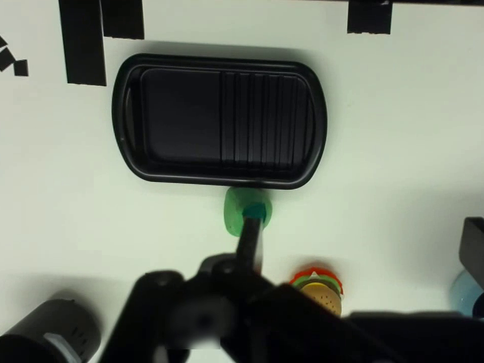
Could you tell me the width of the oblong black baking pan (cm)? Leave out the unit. 15.4
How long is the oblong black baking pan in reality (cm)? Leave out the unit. 25.8
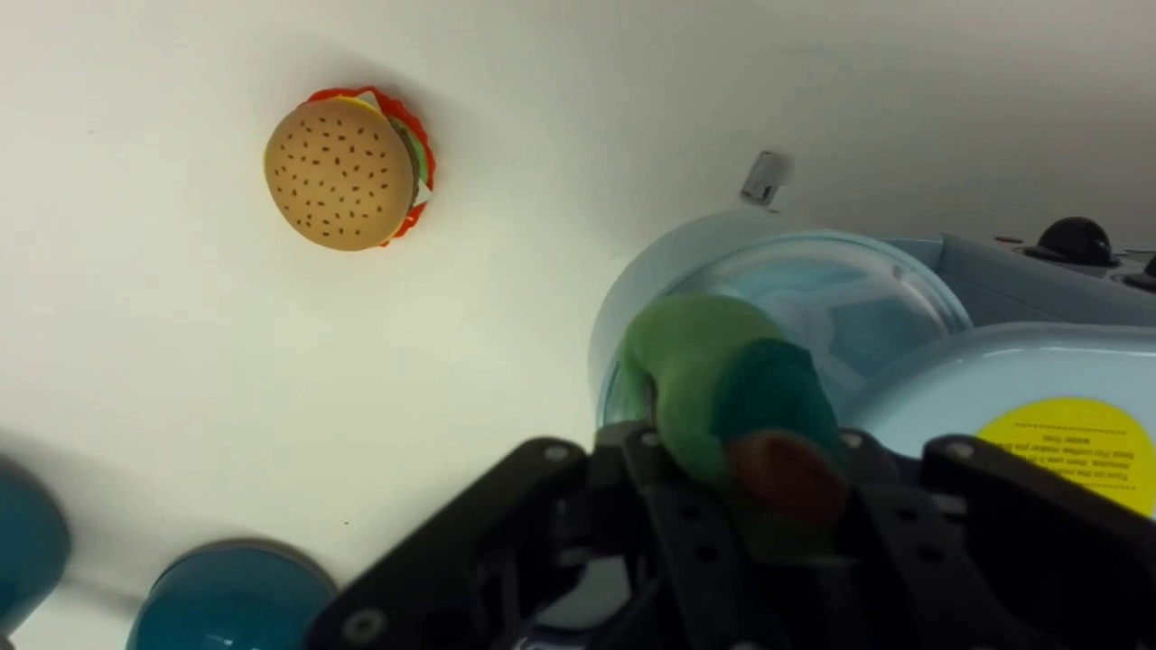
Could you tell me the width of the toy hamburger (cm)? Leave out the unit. 8.1
